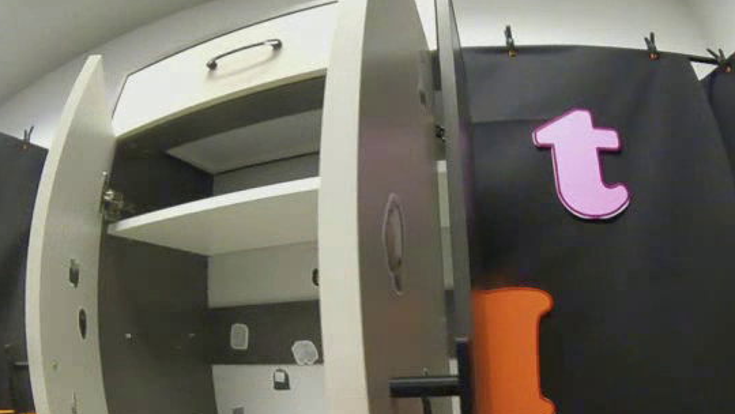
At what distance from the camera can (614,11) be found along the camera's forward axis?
138.5 cm

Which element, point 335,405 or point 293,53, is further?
point 293,53

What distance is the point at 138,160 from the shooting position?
658 millimetres

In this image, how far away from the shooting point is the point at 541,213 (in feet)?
2.729

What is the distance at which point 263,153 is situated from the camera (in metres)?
0.778

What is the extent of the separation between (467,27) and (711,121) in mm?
781

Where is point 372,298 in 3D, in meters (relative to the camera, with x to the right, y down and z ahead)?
(0.001, 0.037, 0.153)

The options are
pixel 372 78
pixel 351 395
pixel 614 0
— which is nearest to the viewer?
pixel 351 395

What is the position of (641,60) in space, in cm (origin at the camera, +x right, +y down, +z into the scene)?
(67.5, -49.6, 94.8)

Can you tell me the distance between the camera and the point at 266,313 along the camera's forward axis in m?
0.737

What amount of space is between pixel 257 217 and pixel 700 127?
970 millimetres

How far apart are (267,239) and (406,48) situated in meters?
0.467

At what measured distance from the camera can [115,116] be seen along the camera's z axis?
628 millimetres

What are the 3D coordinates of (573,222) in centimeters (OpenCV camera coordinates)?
(40.6, 2.2, 80.6)

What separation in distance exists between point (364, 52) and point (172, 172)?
2.165 ft

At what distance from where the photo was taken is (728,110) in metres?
0.802

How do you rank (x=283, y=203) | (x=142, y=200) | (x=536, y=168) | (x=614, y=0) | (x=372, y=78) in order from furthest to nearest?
(x=614, y=0)
(x=536, y=168)
(x=142, y=200)
(x=283, y=203)
(x=372, y=78)

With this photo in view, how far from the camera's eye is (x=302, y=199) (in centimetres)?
49.8

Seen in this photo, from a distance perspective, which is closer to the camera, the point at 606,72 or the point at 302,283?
the point at 302,283

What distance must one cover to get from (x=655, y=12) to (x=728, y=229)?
1.306m

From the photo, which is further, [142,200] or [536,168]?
[536,168]

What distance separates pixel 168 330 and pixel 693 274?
98.3cm

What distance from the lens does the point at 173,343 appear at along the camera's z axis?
0.653 metres
